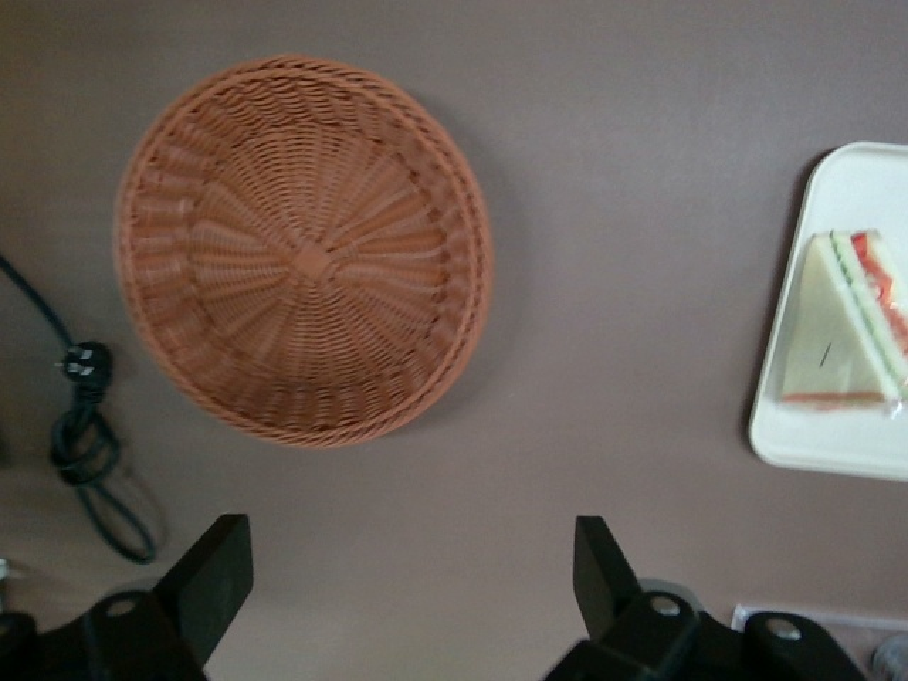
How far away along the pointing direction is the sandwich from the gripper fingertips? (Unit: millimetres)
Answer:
254 millimetres
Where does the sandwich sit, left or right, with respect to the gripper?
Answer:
right
